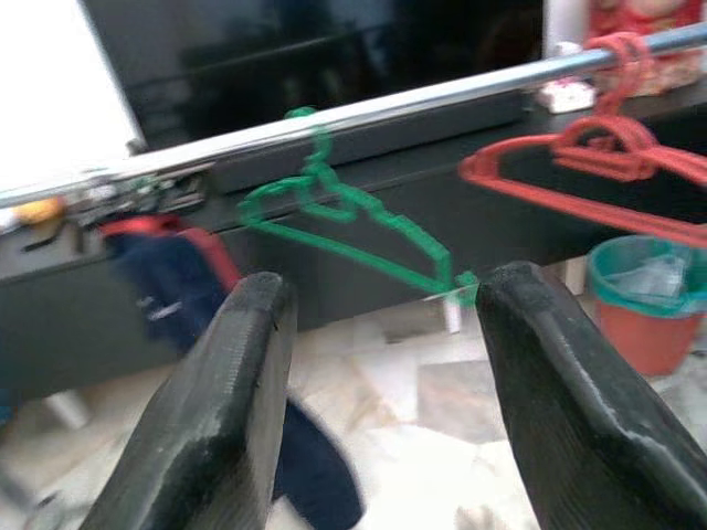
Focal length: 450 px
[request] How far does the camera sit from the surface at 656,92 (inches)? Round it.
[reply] Maybe 43 inches.
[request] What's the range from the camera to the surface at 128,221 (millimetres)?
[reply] Around 476 millimetres.
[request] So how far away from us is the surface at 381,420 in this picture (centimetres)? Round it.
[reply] Maybe 108 centimetres.
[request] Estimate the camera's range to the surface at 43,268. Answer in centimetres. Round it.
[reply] That's 90 centimetres.
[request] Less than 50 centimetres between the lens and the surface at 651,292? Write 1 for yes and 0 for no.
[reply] 0
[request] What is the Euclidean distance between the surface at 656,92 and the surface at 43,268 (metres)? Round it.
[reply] Roughly 1.44 metres in a straight line.
